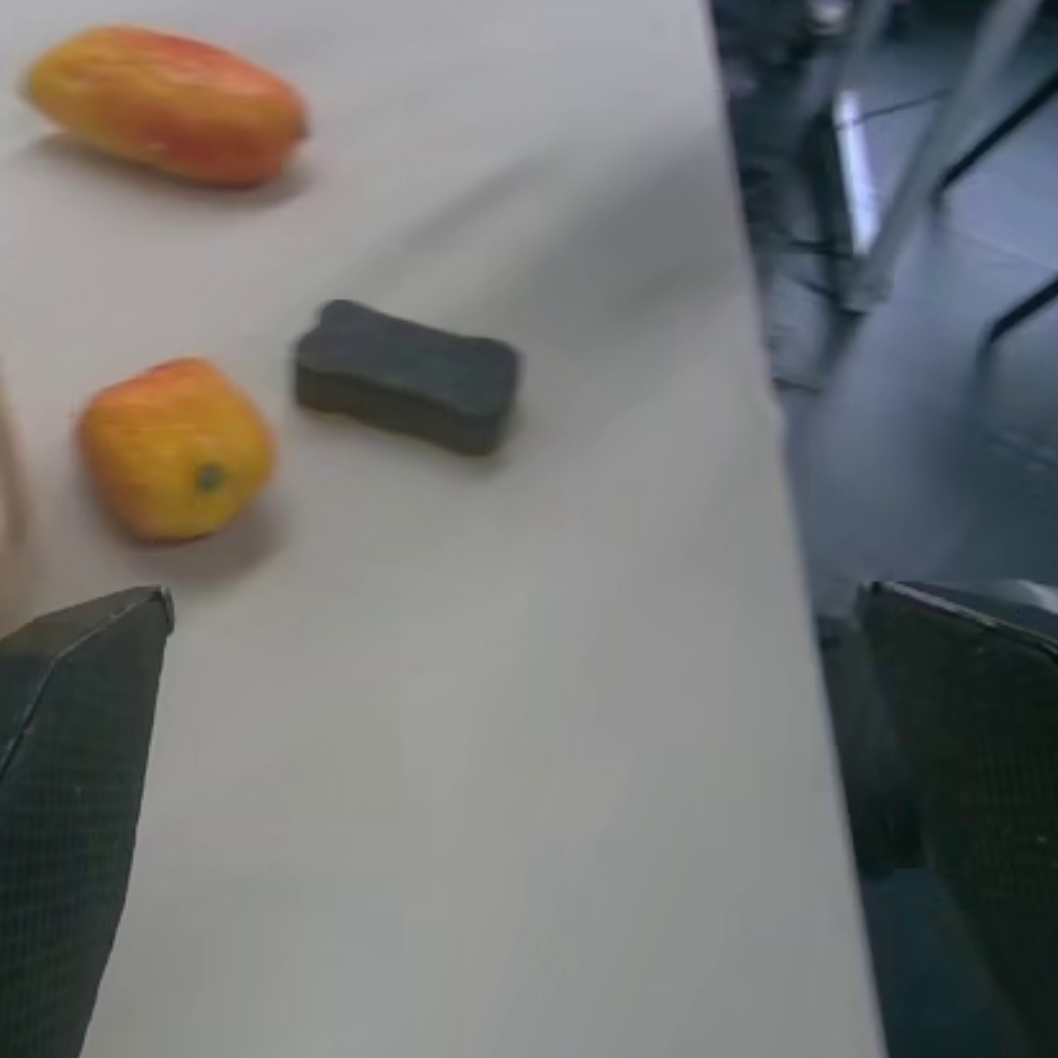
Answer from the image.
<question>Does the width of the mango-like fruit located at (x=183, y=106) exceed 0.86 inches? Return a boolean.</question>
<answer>True</answer>
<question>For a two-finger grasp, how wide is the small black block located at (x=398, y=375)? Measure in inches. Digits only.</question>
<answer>1.4</answer>
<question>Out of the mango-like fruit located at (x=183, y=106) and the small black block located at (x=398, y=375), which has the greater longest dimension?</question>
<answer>mango-like fruit</answer>
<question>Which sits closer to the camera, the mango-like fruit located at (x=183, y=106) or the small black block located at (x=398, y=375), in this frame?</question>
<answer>small black block</answer>
